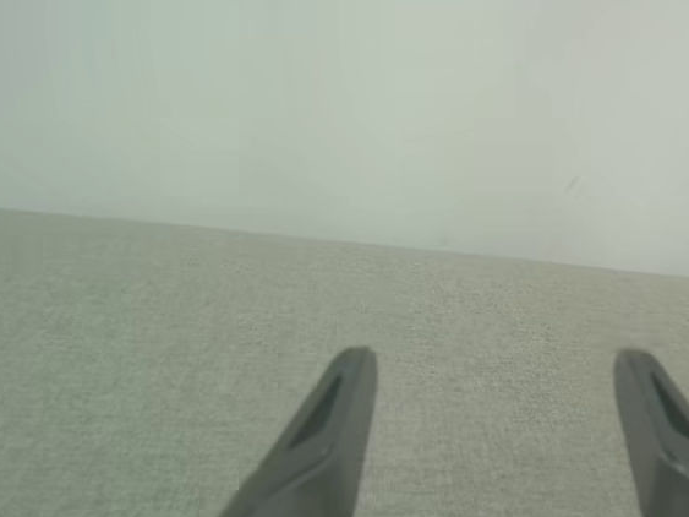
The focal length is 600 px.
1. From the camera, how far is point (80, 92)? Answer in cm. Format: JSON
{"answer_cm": 51.4}
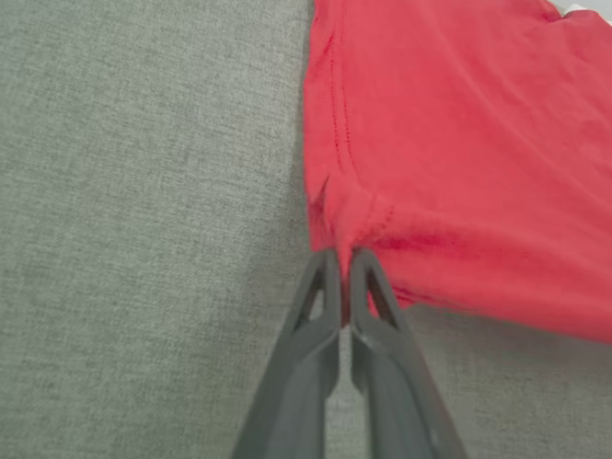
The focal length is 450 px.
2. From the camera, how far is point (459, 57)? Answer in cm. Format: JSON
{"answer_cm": 24.2}
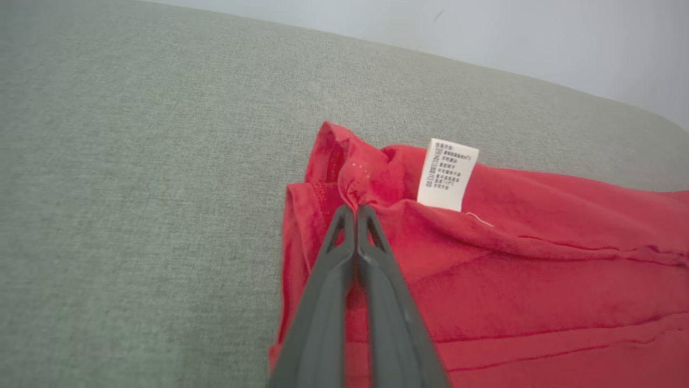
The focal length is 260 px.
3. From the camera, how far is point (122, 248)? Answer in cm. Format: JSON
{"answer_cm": 11.2}
